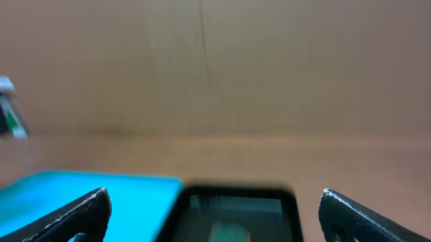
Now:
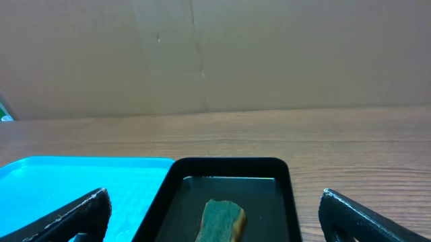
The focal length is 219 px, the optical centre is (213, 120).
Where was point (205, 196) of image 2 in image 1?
[212, 222]
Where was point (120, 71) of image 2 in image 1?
[137, 93]
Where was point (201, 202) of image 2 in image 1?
[207, 227]
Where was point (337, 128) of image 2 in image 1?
[346, 160]
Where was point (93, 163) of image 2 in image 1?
[105, 181]
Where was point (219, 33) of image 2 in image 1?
[232, 62]
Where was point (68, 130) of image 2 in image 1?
[83, 147]
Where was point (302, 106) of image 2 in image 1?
[312, 135]
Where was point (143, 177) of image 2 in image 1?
[152, 198]
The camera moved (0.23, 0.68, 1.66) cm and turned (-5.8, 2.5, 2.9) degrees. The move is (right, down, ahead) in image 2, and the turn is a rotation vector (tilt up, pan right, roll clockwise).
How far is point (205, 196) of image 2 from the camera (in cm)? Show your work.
Match in image 1: (212, 222)
Lens distortion: small
Corrected for the turn = (212, 222) rotated by (5.8, -2.5, -2.9) degrees = (207, 196)
Disparity in x = 207 − 205 = 2 px, too small to triangulate
Depth ≈ 34.3 cm
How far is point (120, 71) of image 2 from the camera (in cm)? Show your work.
Match in image 1: (137, 93)
Lens distortion: small
Corrected for the turn = (137, 93) rotated by (5.8, -2.5, -2.9) degrees = (123, 74)
Disparity in x = 123 − 120 = 3 px, too small to triangulate
Depth ≈ 64.7 cm
